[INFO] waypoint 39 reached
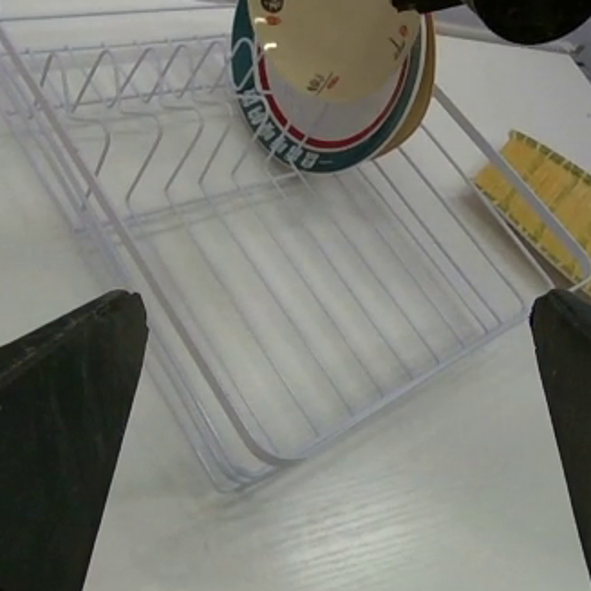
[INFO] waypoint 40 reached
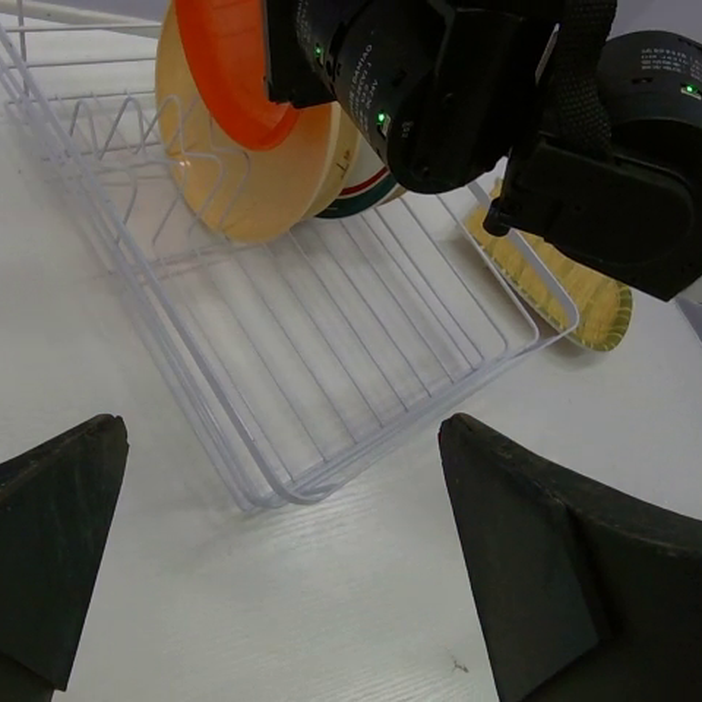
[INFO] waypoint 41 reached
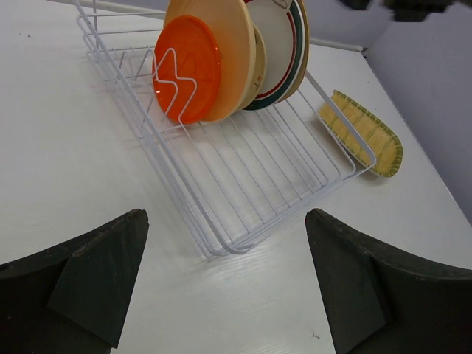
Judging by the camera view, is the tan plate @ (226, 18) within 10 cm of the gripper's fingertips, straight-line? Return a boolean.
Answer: false
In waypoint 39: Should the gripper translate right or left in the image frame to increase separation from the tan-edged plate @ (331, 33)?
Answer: right
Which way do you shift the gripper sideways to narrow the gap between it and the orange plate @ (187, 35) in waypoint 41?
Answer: left
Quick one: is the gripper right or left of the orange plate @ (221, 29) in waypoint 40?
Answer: right
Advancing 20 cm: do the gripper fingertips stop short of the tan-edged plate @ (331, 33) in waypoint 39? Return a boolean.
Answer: true
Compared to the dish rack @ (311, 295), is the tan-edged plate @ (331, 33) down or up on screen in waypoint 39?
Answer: up
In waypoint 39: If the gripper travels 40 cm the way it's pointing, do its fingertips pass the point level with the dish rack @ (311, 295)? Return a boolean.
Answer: true
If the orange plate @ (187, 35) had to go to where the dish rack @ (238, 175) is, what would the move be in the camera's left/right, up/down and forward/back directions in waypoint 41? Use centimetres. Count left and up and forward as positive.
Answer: (-7, -20, 6)
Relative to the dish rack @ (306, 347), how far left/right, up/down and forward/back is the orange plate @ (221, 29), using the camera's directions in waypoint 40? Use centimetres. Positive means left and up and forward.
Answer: (6, 22, -8)
